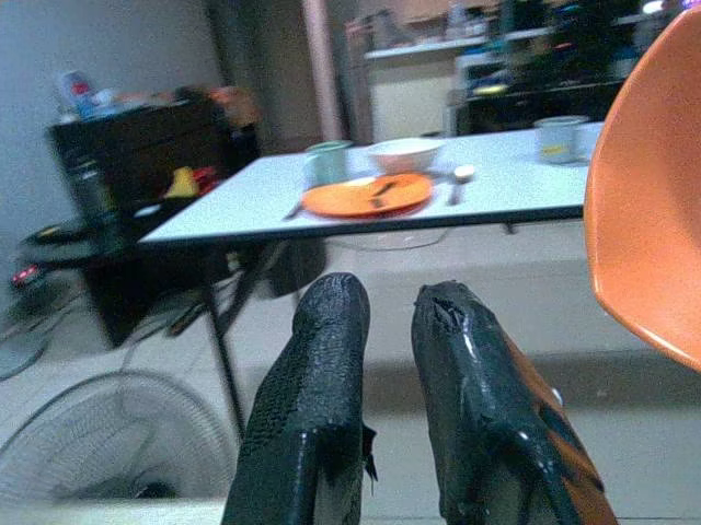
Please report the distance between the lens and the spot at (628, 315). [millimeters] Close to 203 mm.
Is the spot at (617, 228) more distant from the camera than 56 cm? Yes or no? No.
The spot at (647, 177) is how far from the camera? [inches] I'd estimate 8.5 in.
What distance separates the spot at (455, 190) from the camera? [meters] It's roughly 0.790 m from the lens.
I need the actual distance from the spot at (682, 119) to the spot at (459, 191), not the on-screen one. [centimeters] approx 57.4 cm
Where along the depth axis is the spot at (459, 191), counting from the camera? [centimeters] Its depth is about 78.0 cm.
